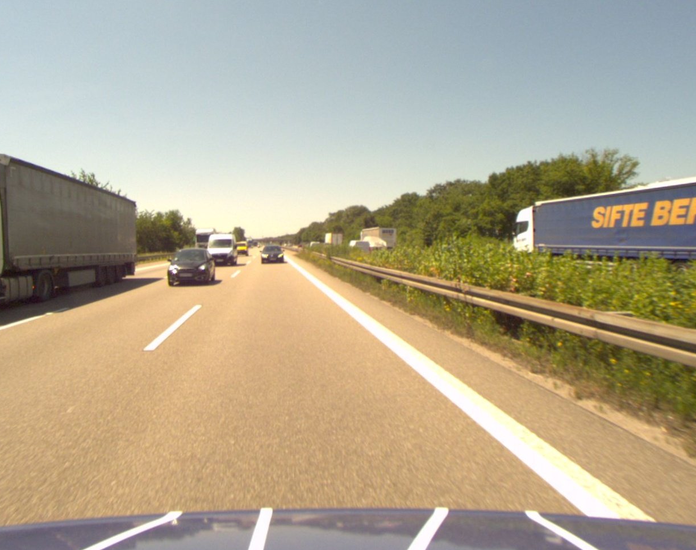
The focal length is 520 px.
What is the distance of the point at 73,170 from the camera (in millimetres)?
47888

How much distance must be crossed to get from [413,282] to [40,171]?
1122cm

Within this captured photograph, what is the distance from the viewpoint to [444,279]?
10632 millimetres

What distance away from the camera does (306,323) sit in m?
10.9

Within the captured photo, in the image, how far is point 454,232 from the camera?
7576 centimetres

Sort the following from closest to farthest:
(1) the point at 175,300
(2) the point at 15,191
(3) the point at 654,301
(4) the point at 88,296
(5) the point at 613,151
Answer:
(3) the point at 654,301 < (2) the point at 15,191 < (1) the point at 175,300 < (4) the point at 88,296 < (5) the point at 613,151

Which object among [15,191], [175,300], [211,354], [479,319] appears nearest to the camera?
[211,354]

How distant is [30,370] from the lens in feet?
21.7

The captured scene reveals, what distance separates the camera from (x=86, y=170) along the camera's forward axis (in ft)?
153

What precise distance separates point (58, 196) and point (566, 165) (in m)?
66.8

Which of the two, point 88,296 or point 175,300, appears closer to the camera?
point 175,300

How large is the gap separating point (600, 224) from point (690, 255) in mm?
5372

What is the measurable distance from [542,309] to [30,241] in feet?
43.0

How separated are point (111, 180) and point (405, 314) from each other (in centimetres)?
4714

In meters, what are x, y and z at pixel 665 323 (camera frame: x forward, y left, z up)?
(7.20, -3.86, -0.58)

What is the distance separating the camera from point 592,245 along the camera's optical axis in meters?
26.8

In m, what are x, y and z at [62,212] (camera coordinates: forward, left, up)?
(15.71, 9.44, 2.05)

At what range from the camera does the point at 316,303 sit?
1420 cm

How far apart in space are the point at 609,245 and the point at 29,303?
24.1 meters

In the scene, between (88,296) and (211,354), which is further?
(88,296)

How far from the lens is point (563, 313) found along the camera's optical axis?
6.75 meters

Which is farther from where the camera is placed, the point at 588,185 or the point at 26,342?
the point at 588,185

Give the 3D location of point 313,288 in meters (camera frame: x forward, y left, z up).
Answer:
(18.59, 1.37, -0.47)
